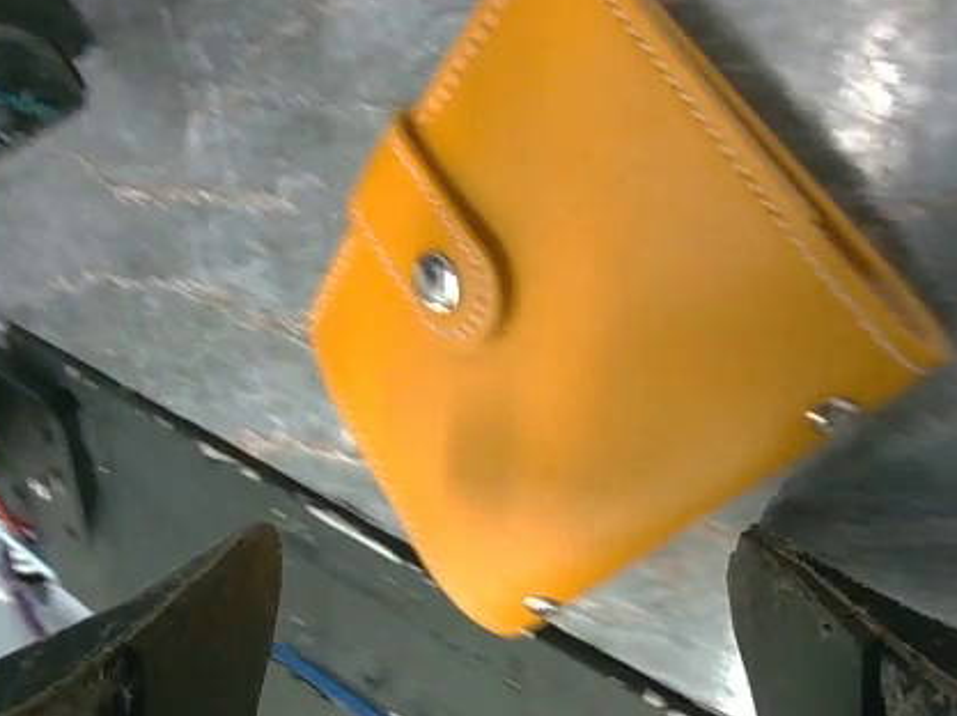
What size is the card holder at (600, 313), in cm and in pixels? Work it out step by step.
Physical span ≈ 8.3 cm
Opposite edges: (394, 119), (729, 497)
Span in the image = √((729 − 394)² + (497 − 119)²) = 505 px
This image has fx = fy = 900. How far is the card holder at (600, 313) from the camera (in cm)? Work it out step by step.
Depth = focal length × physical span ÷ span in the image = 900 × 8.3 ÷ 505 = 14.8 cm
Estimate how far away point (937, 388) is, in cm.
12.3
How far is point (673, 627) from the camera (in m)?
0.17
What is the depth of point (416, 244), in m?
0.15
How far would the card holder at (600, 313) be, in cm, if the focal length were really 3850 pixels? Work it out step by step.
Depth = focal length × physical span ÷ span in the image = 3850 × 8.3 ÷ 505 = 63.3 cm
